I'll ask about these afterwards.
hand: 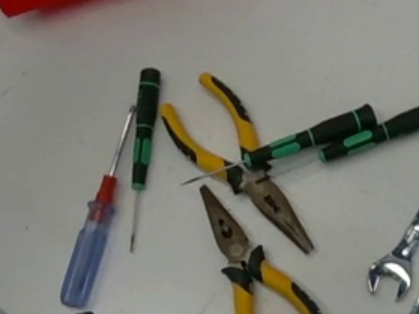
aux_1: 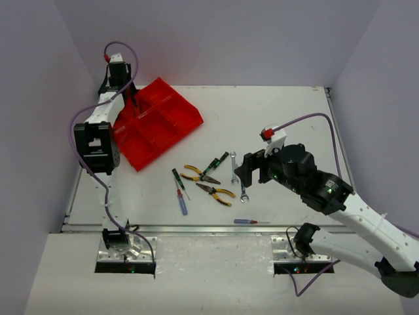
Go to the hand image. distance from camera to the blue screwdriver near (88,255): 0.448 metres
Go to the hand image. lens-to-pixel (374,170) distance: 0.415 metres
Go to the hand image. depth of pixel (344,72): 0.451 metres
